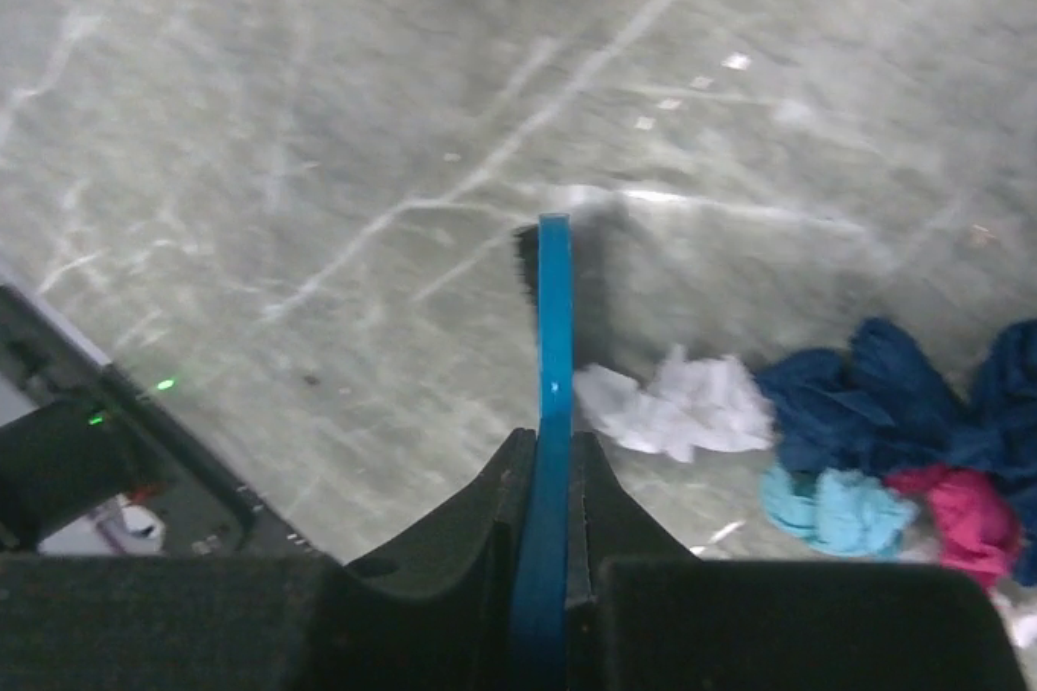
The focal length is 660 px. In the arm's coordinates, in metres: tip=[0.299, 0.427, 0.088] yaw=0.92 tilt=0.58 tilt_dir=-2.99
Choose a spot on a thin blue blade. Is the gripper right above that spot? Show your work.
Thin blue blade: at (538, 643)
Where the gripper would land: (665, 317)
Error right in the picture ≈ 0.027 m, after correcting for the viewing angle (in raw pixels, the point is left of the landing spot)
Error up in the picture ≈ 0.008 m, after correcting for the viewing angle (in raw pixels, the point is below the landing spot)
Picture right, in the arm's axes = (cos(yaw), sin(yaw)) = (cos(0.92), sin(0.92)) = (0.606, 0.796)
Picture up, in the arm's axes = (-sin(yaw), cos(yaw)) = (-0.796, 0.606)
Move = error right · picture right + error up · picture up = 0.027 · (0.606, 0.796) + 0.008 · (-0.796, 0.606) = (0.010, 0.026) m
New position = tip + move = (0.299, 0.427) + (0.010, 0.026) = (0.309, 0.453) m
Length of the move = √(0.010² + 0.026²) = 0.028 m
Lined up (within 0.02 m)? 0.028 ≥ 0.02, so no
